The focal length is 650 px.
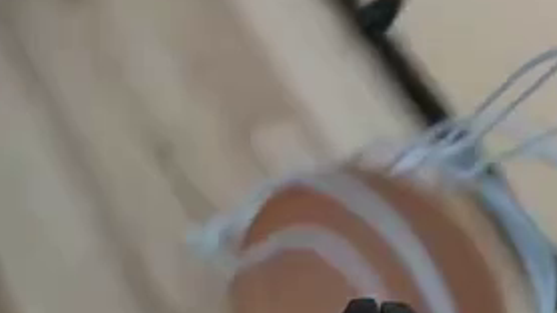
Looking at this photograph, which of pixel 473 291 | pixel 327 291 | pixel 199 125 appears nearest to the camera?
pixel 473 291

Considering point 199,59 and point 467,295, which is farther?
point 199,59

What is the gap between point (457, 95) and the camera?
708 millimetres

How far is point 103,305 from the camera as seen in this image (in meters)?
0.424

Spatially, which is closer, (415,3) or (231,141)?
(231,141)

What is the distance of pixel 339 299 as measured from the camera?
1.310 ft

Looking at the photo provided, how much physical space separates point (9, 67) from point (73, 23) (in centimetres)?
7.5

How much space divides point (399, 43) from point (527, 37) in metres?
0.226

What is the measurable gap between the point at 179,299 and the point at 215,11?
310 mm

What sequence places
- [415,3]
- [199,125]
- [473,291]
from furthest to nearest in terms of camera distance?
[415,3] > [199,125] > [473,291]

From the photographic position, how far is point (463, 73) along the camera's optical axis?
736mm

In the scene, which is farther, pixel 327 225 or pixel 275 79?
pixel 275 79

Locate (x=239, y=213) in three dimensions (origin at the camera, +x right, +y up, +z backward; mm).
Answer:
(-29, -45, -505)

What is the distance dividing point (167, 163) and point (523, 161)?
0.384 meters

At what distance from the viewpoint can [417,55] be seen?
2.375 feet

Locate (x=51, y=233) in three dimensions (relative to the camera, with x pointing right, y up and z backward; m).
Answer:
(-0.152, -0.053, -0.445)

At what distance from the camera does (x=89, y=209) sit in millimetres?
466

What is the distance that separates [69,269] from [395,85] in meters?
0.385

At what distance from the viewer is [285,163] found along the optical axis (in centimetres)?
55.6

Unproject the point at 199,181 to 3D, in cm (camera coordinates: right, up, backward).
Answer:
(-6.1, -2.1, -51.3)

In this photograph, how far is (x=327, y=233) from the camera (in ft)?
1.219

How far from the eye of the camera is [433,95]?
0.666 metres

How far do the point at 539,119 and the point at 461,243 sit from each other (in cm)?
46.8
